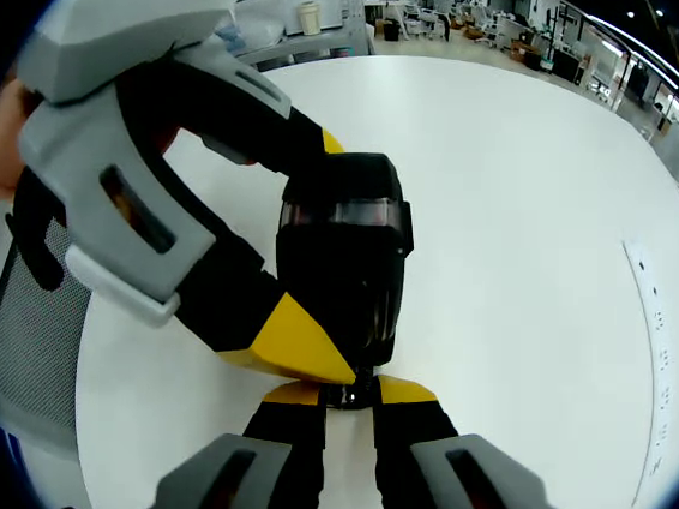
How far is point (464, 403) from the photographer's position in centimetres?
10.9

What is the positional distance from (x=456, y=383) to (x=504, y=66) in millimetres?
3928

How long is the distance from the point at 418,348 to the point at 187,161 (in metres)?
0.321

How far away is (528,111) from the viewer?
0.825 feet

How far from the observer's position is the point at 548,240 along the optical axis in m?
0.149

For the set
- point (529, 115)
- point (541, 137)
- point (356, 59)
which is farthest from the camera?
point (356, 59)

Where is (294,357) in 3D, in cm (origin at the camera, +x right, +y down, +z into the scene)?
(-1.3, 2.8, 6.5)

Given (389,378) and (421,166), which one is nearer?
(389,378)

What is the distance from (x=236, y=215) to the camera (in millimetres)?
198

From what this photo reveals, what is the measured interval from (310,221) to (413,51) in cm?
365.9

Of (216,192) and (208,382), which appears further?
(216,192)

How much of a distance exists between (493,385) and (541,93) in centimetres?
52.3

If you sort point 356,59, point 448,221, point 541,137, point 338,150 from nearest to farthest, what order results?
point 338,150, point 448,221, point 541,137, point 356,59

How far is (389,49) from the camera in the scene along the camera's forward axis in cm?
248.8

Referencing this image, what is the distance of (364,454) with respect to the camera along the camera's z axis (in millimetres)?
103

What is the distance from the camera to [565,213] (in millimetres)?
159

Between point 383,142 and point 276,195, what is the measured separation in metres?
0.112

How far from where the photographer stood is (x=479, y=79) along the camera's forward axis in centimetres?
30.6

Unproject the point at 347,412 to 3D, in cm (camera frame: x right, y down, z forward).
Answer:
(0.3, 8.4, 11.6)

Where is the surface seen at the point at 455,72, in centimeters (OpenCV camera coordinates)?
(19.5, -31.8, 32.3)

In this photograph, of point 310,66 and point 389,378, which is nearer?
point 389,378

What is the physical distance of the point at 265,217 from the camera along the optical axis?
0.629ft

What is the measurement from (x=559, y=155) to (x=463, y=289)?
0.237 metres
